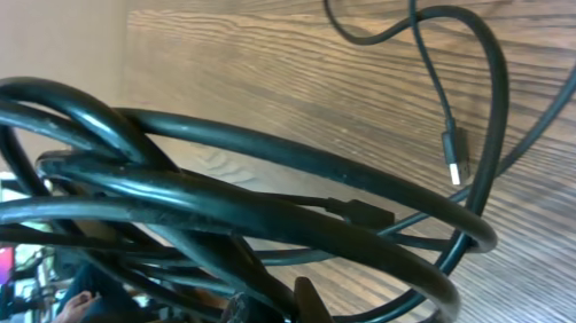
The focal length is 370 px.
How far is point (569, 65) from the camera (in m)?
0.174
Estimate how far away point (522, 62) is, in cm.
19.0
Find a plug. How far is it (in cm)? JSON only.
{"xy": [456, 135], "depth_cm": 21.8}
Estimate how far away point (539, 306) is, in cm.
18.4
